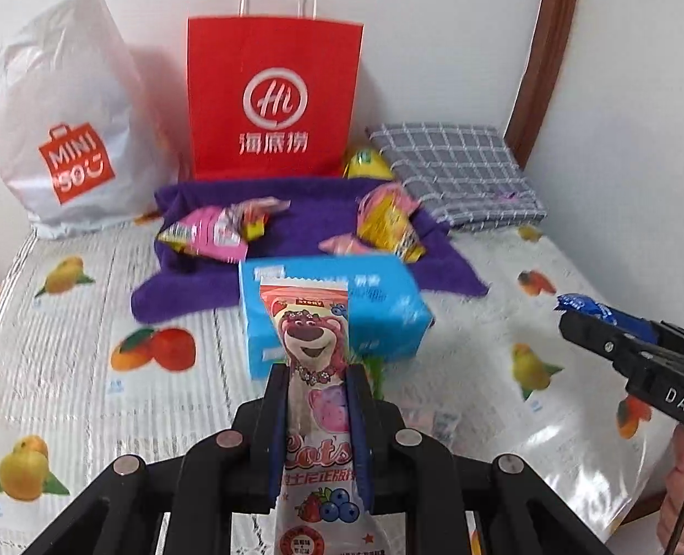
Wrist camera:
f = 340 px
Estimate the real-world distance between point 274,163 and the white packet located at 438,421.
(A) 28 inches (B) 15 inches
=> (B)
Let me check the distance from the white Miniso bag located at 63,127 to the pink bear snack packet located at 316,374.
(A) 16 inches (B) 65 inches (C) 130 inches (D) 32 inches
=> (A)
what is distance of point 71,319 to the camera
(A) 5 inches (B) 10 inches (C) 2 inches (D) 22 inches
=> (B)
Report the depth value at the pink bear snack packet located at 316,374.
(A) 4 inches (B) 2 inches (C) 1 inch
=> (A)
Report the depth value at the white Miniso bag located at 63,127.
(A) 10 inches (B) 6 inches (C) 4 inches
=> (A)
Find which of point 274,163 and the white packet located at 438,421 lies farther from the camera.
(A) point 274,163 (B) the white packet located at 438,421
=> (A)
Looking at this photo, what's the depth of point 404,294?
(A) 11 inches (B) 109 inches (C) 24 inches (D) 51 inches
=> (A)
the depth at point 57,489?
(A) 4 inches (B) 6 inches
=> (B)
